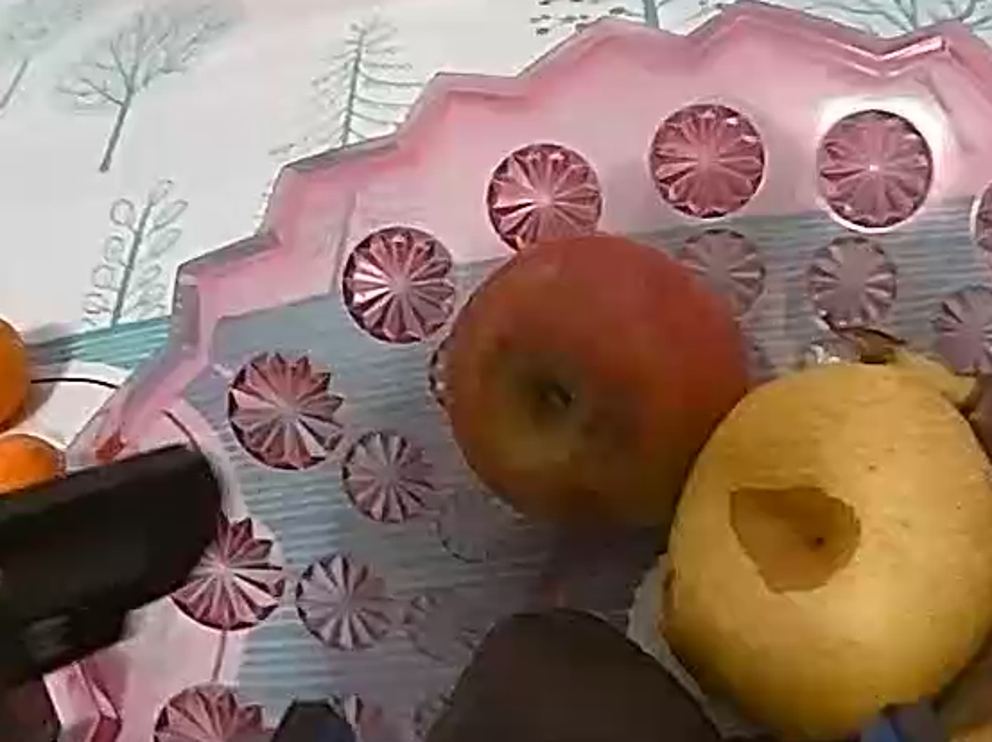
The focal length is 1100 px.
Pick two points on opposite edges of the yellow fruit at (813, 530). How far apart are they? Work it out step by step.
Real size ~ 6.4 cm
Edges: (716, 433), (955, 672)
Apparent size = sqrt((955 - 716)**2 + (672 - 433)**2) = 338 px
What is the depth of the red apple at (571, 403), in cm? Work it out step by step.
Real size ~ 6.2 cm
Edges: (512, 504), (661, 252)
Apparent size = sqrt((661 - 512)**2 + (504 - 252)**2) = 293 px
Distance from the camera = focal length * real size / apparent size = 1100 * 6.2 / 293 = 23.3 cm
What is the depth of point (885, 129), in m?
0.259
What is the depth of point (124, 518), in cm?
11.2
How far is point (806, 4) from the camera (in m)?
0.375
